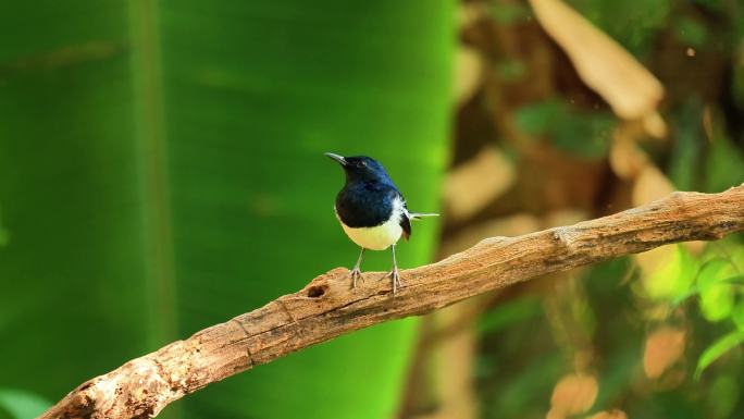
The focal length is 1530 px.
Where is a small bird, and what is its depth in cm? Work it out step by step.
Pixel: (372, 210)
Opposite edges: (355, 156), (397, 290)
Span in the image = sqrt((397 - 355)^2 + (290 - 156)^2) = 140 px
Real span ≈ 12.5 cm
Depth = focal length * real span / span in the image = 1530 * 12.5 / 140 = 136.6 cm
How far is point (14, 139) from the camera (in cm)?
179.5
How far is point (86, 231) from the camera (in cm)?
181.9
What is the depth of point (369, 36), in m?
1.760
